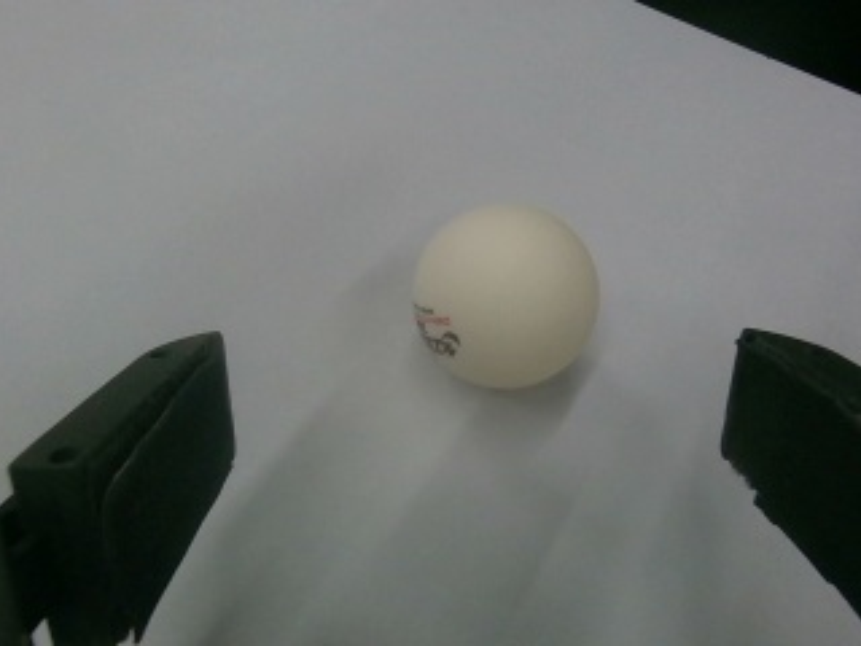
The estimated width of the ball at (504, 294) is 3.7 centimeters.
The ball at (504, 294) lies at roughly 11.3 centimeters from the camera.
